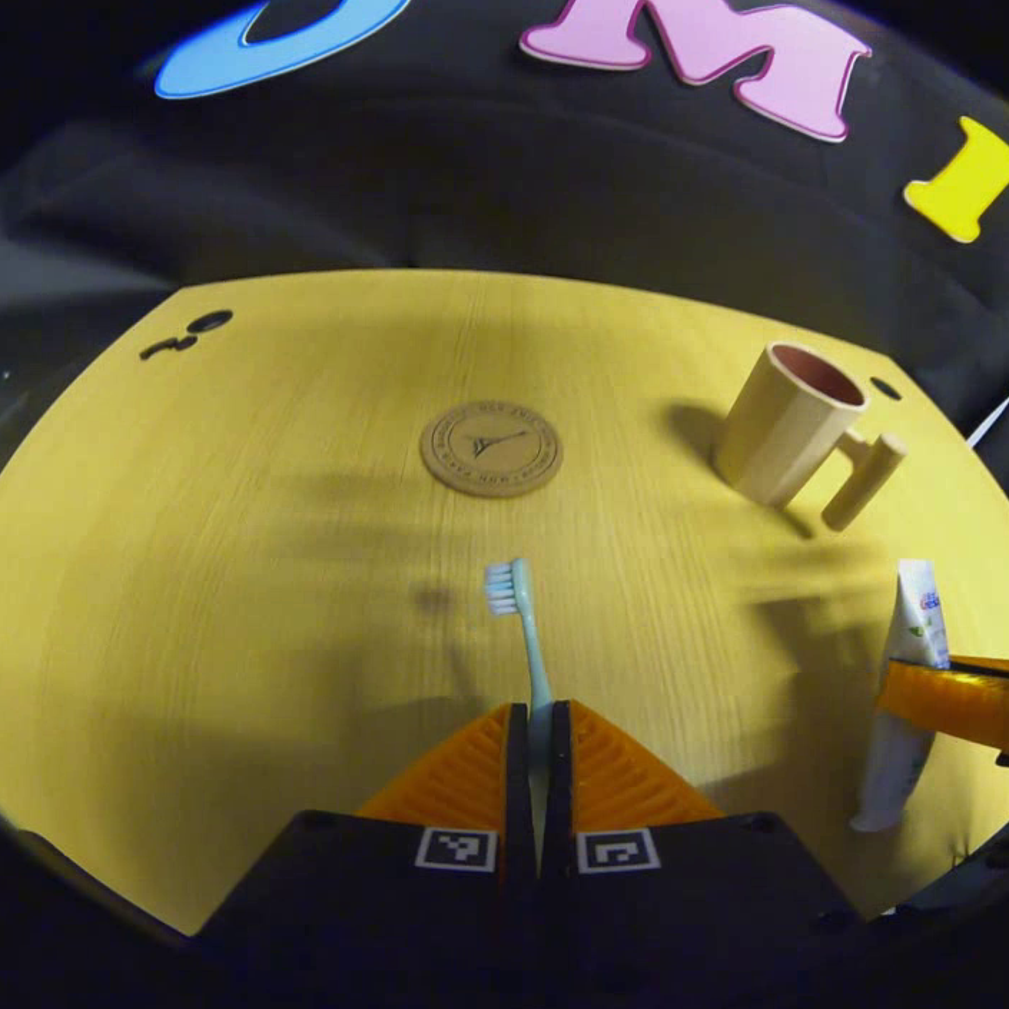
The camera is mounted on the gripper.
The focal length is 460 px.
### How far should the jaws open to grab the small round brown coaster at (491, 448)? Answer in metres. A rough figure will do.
around 0.09 metres

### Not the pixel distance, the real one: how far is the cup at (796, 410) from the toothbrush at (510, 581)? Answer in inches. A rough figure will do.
around 8 inches

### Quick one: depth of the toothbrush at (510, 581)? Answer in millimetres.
around 167 millimetres

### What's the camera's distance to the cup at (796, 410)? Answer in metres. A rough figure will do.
around 0.24 metres

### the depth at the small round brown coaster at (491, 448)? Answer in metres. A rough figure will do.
around 0.29 metres

